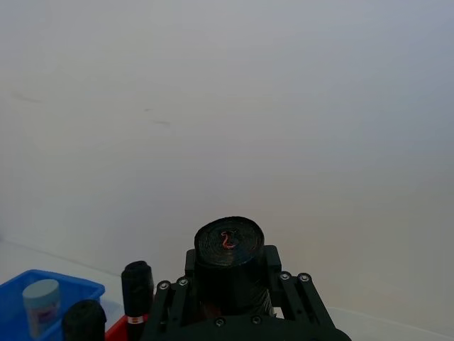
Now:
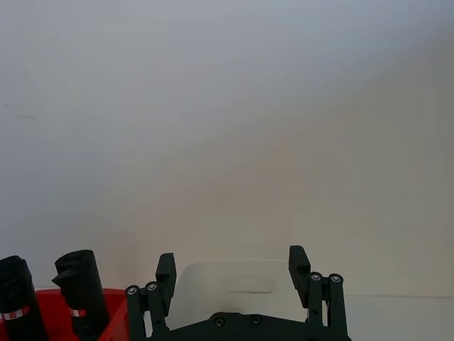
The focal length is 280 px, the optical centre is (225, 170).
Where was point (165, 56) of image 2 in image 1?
[317, 69]
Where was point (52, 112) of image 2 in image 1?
[186, 119]
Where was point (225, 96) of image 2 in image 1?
[384, 119]
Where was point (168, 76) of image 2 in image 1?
[317, 91]
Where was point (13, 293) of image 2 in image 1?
[139, 300]
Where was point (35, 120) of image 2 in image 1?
[168, 125]
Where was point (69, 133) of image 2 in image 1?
[198, 142]
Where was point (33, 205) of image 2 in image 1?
[152, 207]
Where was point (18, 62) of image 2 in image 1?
[162, 69]
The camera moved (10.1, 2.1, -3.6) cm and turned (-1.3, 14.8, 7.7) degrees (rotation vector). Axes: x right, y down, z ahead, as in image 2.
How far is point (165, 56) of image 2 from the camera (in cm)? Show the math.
In image 1: (317, 69)
Lens distortion: small
With the camera's turn undone = (317, 69) rotated by (1.3, -14.8, -7.7) degrees = (228, 60)
Shift in x = 228 - 165 = 63 px
Pixels from centre = 228 - 225 = 3 px
Depth = (focal length · move right - pixels from centre · move ahead) / shift = (280 · 10.1 - 3 · (-3.6)) / 63 = (2828 - (-10.8)) / 63 = 2838.8 / 63 = 45.1 cm
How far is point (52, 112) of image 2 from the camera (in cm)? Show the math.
In image 1: (186, 119)
Lens distortion: small
With the camera's turn undone = (186, 119) rotated by (1.3, -14.8, -7.7) degrees = (100, 119)
Shift in x = 100 - 52 = 48 px
Pixels from centre = 100 - 225 = -125 px
Depth = (focal length · move right - pixels from centre · move ahead) / shift = (280 · 10.1 - (-125) · (-3.6)) / 48 = (2828 - 450) / 48 = 2378 / 48 = 49.5 cm
